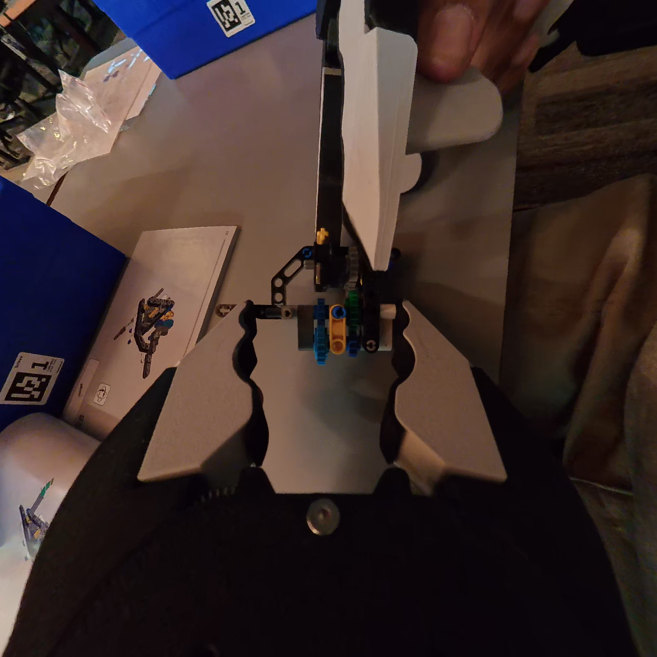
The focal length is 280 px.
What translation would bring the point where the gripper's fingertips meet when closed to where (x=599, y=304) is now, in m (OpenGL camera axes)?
(0.153, -0.001, -0.003)

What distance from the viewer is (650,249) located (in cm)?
14.4

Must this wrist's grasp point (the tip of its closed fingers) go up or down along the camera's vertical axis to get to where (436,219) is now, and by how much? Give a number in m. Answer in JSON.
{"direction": "up", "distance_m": 0.049}

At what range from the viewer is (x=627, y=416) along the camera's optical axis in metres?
0.131

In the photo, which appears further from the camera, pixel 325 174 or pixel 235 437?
pixel 325 174

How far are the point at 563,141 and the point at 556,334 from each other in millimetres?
1069

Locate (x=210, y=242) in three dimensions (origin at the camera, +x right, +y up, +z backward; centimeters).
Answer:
(-9.9, 7.3, -23.2)

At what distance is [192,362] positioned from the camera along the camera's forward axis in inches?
3.58

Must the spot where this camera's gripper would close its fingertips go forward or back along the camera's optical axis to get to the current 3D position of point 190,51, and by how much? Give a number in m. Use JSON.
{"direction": "forward", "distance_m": 0.177}

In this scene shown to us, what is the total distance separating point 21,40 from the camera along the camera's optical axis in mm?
2489

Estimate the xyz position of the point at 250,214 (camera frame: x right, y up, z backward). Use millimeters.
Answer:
(-64, 94, -228)

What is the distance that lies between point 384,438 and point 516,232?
177mm

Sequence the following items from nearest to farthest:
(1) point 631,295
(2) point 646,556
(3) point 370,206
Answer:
(3) point 370,206 → (2) point 646,556 → (1) point 631,295

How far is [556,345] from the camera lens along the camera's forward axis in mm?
166

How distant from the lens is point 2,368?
0.678ft

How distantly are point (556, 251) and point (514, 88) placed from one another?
0.334 ft

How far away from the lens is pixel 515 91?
0.166m

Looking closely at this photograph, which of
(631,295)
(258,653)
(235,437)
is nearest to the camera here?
(258,653)

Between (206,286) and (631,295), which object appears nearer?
(631,295)

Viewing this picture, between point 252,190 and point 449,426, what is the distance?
0.784 feet

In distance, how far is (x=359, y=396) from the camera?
149mm

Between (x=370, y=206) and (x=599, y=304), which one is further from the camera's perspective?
(x=599, y=304)

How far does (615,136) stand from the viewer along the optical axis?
0.797m

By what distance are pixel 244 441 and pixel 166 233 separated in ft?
0.862

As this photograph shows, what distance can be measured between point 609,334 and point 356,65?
178 millimetres

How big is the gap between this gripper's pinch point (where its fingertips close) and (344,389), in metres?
0.049

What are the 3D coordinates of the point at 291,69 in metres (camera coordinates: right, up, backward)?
(-0.036, 0.251, -0.268)
